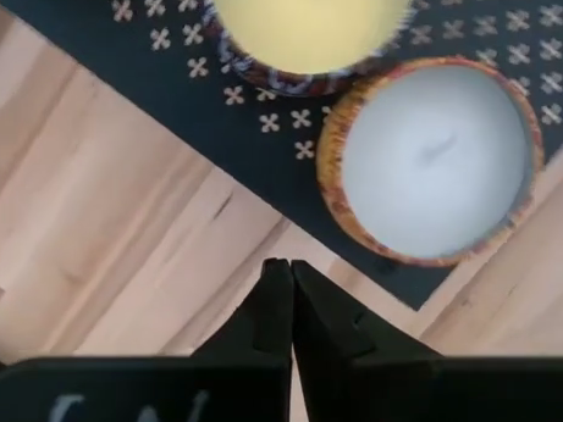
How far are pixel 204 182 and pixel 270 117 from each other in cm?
14.7

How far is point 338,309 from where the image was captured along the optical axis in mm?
76

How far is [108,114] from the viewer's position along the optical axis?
0.27 meters

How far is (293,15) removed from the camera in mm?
107

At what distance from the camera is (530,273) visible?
31.3 centimetres

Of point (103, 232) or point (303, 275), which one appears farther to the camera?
point (103, 232)

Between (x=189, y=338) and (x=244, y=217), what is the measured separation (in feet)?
0.34

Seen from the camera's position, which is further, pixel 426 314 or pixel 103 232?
pixel 426 314

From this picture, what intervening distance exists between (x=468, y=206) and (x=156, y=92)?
11.0 centimetres

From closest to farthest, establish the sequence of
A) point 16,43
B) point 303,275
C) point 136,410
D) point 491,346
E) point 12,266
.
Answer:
point 136,410, point 303,275, point 16,43, point 12,266, point 491,346

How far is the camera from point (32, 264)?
0.927 ft

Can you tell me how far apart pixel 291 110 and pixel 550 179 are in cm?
24.7

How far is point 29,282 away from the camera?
28.5cm

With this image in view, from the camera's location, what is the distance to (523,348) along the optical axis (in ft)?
1.07

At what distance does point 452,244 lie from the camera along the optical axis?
12.4 cm

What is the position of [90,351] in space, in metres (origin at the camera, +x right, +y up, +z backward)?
(-0.150, -0.111, -0.300)

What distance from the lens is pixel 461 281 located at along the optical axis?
310mm

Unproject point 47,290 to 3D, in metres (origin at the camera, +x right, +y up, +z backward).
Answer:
(-0.178, -0.061, -0.287)

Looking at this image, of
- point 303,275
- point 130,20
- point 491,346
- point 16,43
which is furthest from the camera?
point 491,346

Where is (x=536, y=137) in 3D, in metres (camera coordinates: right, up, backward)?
(0.074, 0.022, -0.120)

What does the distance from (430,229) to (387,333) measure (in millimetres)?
63

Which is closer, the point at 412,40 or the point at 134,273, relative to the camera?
the point at 412,40

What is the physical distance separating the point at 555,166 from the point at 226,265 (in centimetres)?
25.0
